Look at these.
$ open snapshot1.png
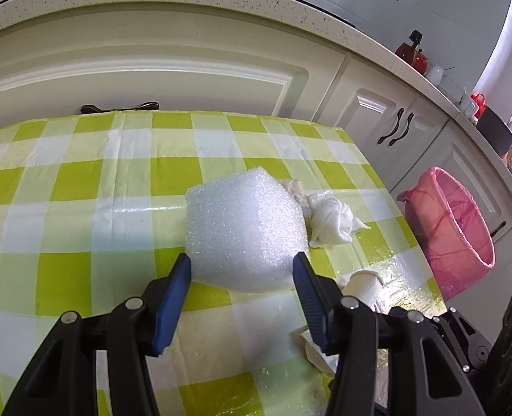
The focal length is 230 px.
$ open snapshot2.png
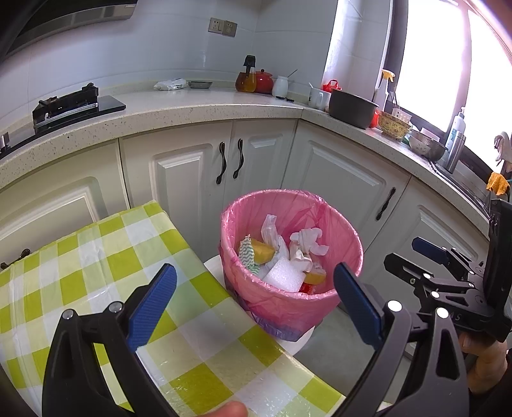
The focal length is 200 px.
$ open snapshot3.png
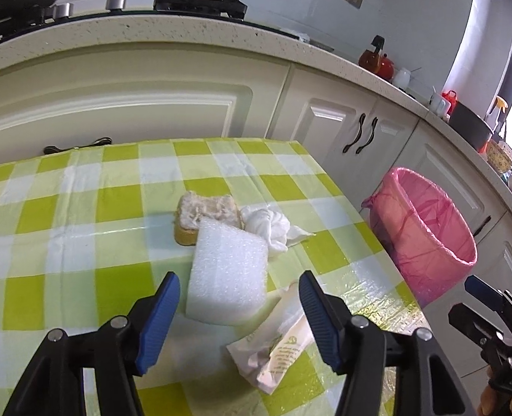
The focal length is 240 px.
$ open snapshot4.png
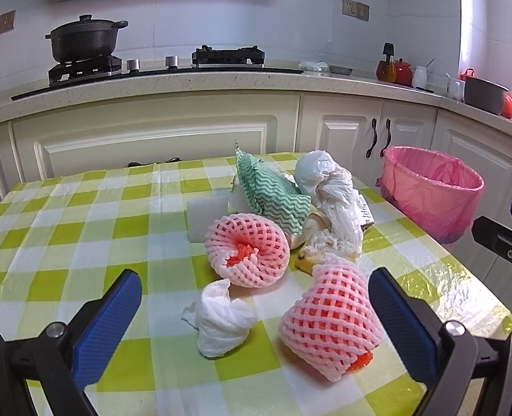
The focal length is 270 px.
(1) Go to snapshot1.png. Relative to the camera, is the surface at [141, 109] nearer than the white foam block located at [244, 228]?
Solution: No.
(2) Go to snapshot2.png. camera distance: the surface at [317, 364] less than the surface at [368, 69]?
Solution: Yes.
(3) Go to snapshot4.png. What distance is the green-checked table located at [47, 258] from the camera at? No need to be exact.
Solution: 306 millimetres.
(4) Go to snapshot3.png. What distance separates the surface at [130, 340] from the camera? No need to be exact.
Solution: 63 millimetres.
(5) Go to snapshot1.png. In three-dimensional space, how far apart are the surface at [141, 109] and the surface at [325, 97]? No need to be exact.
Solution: 341 millimetres.
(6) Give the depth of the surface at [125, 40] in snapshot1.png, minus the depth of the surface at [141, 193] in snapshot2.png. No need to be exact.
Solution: -194 millimetres.
